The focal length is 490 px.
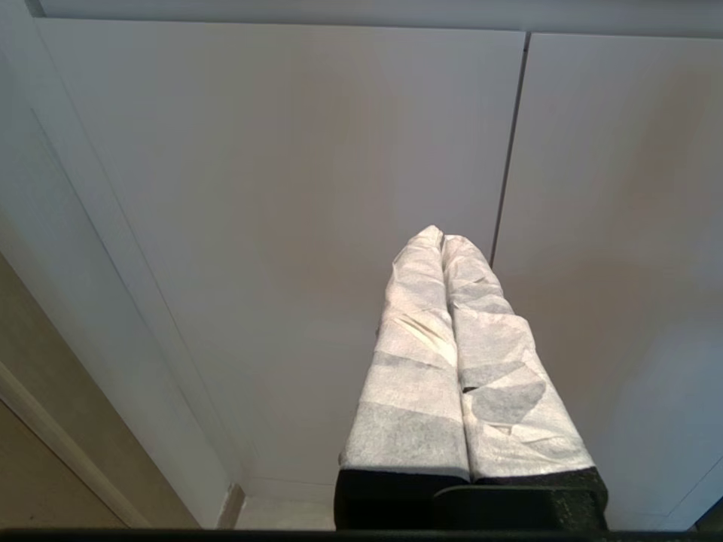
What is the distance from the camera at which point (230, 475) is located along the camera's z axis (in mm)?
1061

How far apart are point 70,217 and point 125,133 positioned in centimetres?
13.2

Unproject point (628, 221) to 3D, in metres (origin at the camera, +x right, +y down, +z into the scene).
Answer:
(0.277, -0.052, 0.501)

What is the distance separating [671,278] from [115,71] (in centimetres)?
62.0

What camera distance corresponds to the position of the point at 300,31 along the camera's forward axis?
1.402 ft

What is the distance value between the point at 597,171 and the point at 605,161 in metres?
0.01

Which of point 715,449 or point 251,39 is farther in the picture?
point 715,449

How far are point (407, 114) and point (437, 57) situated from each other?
0.189ft

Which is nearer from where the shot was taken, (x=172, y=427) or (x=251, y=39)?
(x=251, y=39)

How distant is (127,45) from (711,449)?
0.97m

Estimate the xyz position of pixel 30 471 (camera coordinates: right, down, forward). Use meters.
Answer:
(-0.358, 0.218, 0.566)

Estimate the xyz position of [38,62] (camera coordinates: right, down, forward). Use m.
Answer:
(-0.294, -0.191, 0.481)

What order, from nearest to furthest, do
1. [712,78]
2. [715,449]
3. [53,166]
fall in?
[712,78]
[53,166]
[715,449]

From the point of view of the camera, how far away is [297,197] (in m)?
0.54

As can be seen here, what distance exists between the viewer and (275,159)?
1.685ft

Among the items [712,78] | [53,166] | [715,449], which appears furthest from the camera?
[715,449]

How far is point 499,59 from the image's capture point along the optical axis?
0.42 metres

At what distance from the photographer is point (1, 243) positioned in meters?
0.49

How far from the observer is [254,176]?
53.2 cm

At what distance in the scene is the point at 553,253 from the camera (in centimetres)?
53.8

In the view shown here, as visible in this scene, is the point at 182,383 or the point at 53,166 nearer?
the point at 53,166

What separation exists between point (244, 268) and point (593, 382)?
0.51m

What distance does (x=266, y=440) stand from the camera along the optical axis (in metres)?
0.93
